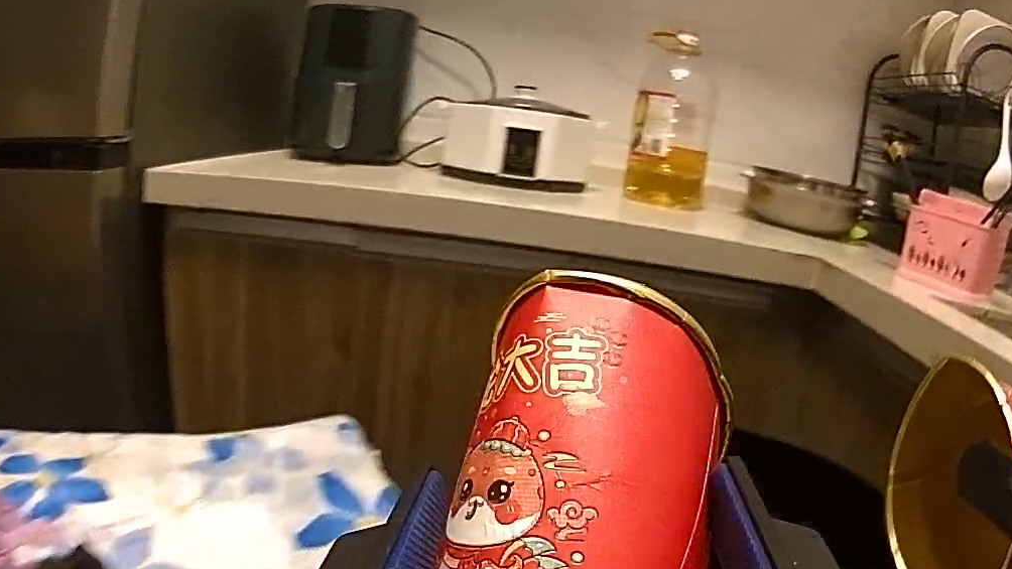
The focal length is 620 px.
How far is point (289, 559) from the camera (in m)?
0.327
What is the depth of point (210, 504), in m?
0.354
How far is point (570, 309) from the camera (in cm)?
11.9
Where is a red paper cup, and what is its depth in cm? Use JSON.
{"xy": [578, 521], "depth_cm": 9.5}
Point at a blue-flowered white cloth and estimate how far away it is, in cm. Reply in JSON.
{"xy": [184, 490], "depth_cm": 35.8}
